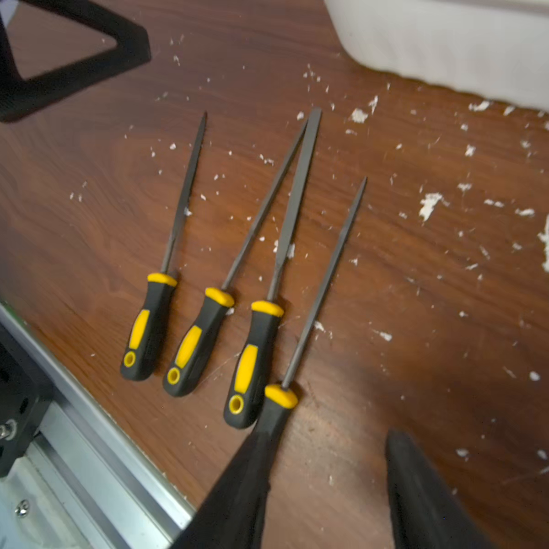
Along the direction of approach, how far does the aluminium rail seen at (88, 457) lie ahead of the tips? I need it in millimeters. Close to 72 millimeters.
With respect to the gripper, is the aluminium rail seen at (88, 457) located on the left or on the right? I'm going with left.
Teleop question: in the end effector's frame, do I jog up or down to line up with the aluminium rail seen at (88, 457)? Go down.
